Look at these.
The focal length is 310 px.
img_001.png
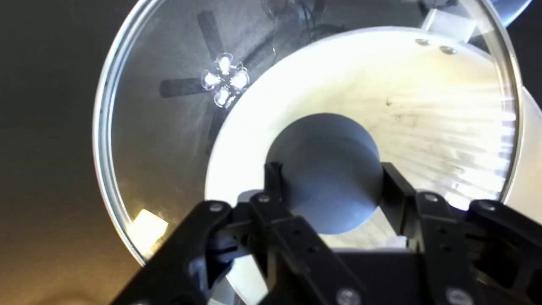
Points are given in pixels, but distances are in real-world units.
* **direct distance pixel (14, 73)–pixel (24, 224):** 17.2 cm
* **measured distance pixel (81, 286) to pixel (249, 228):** 35.2 cm
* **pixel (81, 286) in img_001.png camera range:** 36.5 cm
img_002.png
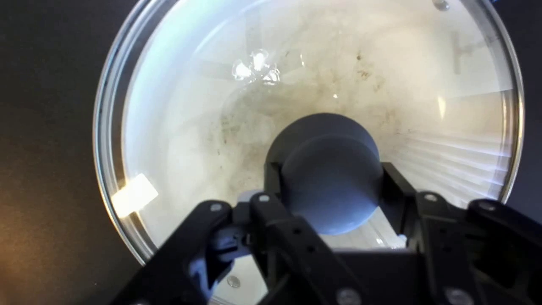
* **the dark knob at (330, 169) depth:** 15.3 cm
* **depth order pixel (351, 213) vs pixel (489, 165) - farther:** pixel (489, 165)
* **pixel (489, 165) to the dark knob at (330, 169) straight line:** 13.8 cm
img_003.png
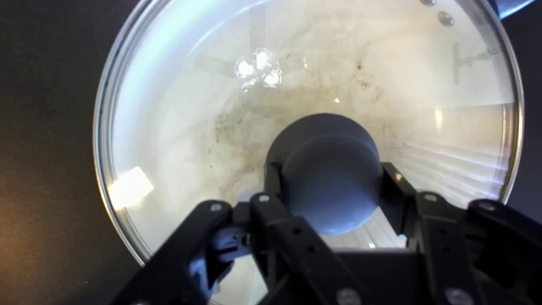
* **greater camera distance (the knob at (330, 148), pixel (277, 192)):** the knob at (330, 148)
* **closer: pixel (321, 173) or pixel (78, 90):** pixel (321, 173)
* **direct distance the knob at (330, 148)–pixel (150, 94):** 12.9 cm
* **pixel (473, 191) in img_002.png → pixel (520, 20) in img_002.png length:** 15.7 cm
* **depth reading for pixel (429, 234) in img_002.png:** 9.6 cm
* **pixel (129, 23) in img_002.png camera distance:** 18.1 cm
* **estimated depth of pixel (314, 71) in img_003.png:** 23.9 cm
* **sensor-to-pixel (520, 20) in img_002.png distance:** 26.1 cm
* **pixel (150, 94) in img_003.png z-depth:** 20.8 cm
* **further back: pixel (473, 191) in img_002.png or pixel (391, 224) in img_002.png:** pixel (473, 191) in img_002.png
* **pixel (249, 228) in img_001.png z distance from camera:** 11.7 cm
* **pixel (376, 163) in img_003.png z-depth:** 15.8 cm
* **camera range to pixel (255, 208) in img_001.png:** 11.9 cm
